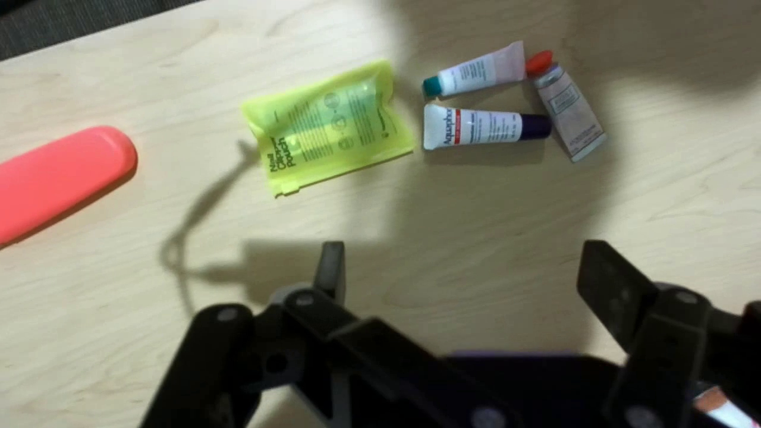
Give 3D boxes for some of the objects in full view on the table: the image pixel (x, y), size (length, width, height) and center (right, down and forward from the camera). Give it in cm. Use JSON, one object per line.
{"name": "yellow plastic pouch", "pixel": [346, 122], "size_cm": [9.7, 6.1, 1.6], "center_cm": [-3.3, -5.5, 28.0]}
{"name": "white tube", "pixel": [506, 65], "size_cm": [6.9, 2.2, 1.6], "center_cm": [6.0, -8.9, 27.8]}
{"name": "white tube", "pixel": [443, 126], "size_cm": [6.1, 2.6, 1.9], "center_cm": [5.9, -5.6, 28.6]}

